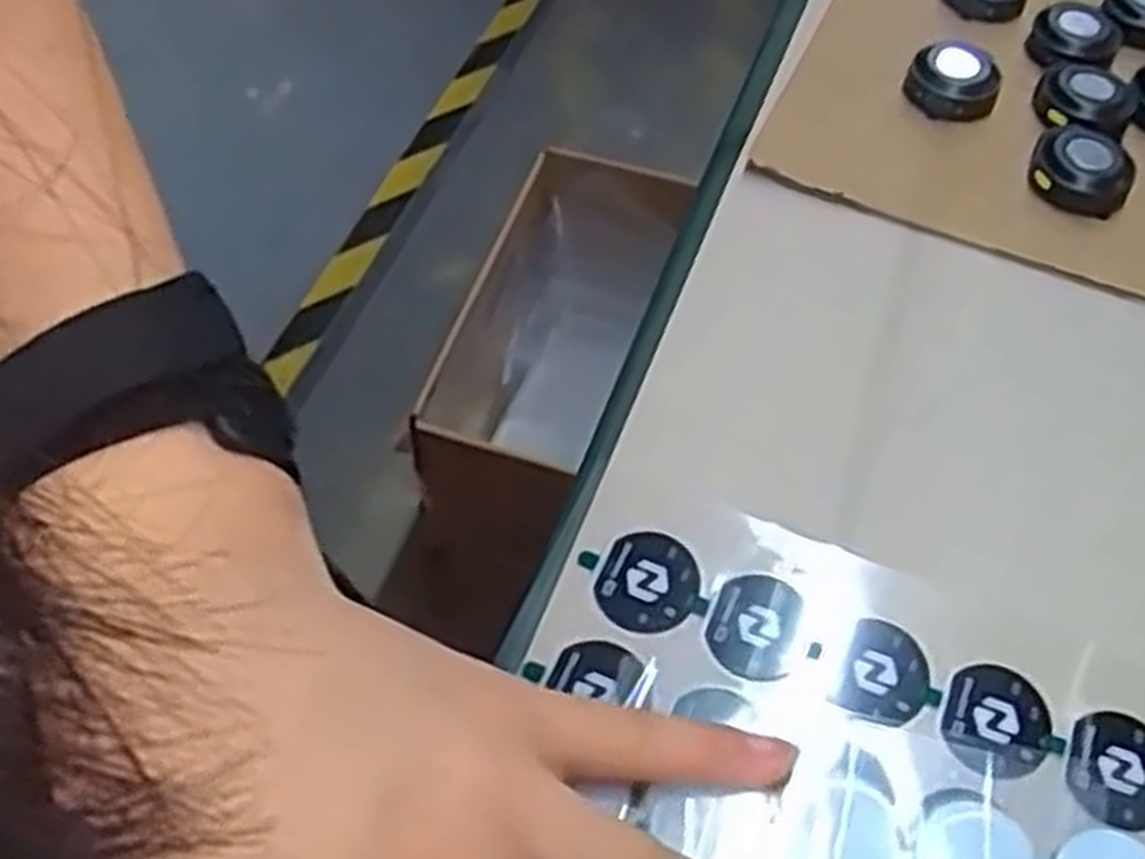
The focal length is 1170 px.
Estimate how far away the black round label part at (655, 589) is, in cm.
26.8
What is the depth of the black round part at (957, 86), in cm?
38.2
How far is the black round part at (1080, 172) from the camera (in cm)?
35.5
